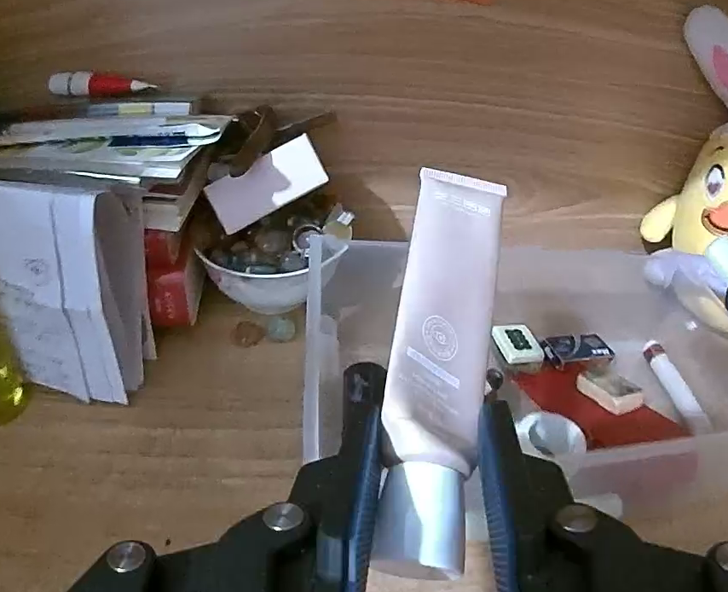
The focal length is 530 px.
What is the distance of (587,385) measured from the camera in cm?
29.4

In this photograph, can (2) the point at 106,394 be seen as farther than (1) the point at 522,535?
Yes

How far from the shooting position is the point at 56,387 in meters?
0.281

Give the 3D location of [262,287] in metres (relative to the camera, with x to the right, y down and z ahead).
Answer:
(-0.063, -0.005, 0.319)

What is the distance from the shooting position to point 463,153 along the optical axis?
1.295ft

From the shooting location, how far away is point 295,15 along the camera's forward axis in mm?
321

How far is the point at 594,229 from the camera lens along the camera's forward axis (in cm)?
44.7

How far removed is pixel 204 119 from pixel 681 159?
1.341ft

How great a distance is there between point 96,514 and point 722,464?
318 millimetres

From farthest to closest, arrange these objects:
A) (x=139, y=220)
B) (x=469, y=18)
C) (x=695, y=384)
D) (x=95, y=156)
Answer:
(x=469, y=18) > (x=695, y=384) > (x=139, y=220) > (x=95, y=156)

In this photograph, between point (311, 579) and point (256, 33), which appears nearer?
point (311, 579)

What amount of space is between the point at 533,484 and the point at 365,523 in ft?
0.100

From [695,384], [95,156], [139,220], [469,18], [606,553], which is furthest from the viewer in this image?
[469,18]

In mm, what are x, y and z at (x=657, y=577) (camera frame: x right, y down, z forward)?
(42, 43, 60)

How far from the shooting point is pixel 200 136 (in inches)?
10.31

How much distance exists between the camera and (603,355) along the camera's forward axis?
330mm

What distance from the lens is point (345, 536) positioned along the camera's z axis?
0.245 ft

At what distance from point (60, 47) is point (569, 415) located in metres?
0.424

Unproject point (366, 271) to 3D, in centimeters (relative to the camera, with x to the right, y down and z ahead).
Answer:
(0.2, -1.4, 31.1)

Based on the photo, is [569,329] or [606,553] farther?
[569,329]

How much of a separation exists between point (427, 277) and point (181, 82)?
281mm

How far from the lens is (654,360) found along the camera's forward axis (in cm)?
32.7

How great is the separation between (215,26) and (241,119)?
0.074 meters
